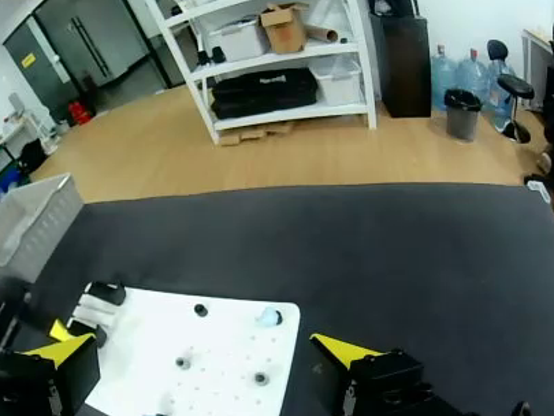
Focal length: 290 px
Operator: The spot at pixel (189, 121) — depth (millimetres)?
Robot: I'd say 2537 millimetres.
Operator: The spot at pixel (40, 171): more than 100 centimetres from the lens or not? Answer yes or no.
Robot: Yes
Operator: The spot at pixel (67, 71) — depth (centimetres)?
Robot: Approximately 311.9 centimetres.
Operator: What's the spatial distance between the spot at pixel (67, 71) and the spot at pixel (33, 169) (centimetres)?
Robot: Looks like 156.4 centimetres.
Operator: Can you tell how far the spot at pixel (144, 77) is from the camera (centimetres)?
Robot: The spot at pixel (144, 77) sits about 342.3 centimetres away.
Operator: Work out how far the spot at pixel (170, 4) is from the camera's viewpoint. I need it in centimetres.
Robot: Roughly 250.1 centimetres.
